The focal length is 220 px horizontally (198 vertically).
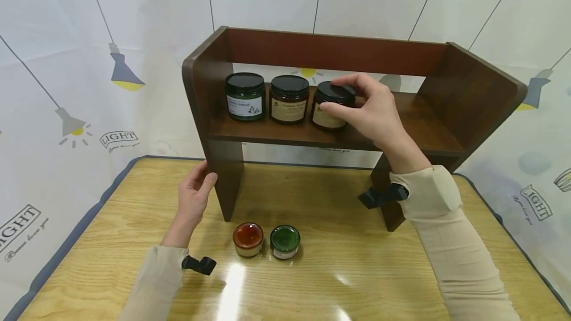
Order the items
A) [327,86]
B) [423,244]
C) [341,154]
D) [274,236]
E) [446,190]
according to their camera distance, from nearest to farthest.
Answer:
[446,190] → [423,244] → [327,86] → [274,236] → [341,154]

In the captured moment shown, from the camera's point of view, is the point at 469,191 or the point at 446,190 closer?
the point at 446,190

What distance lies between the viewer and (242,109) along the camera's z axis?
33.2cm

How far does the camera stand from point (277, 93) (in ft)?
1.076

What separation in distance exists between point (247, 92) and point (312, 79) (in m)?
0.215

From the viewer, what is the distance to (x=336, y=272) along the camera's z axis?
462 millimetres

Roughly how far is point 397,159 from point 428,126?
0.154 metres

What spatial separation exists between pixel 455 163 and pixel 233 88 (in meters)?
0.357

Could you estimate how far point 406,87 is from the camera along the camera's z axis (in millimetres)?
509

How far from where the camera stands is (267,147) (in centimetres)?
64.3

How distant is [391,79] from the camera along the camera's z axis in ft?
1.633

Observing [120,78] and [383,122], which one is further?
[120,78]

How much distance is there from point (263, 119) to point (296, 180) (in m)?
0.306

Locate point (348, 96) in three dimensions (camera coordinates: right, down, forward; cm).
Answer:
(9.2, -10.4, 32.4)

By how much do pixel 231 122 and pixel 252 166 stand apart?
1.031ft

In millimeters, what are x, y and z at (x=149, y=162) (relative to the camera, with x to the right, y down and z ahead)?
(-402, 4, 664)

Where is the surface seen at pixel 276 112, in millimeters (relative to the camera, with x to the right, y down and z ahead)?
(-13, -82, 340)

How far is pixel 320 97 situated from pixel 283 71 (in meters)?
0.200

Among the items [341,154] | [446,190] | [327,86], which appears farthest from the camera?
[341,154]

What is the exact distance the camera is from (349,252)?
49.3cm

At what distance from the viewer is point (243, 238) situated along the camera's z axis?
0.441 meters

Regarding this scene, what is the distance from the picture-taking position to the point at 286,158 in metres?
0.652
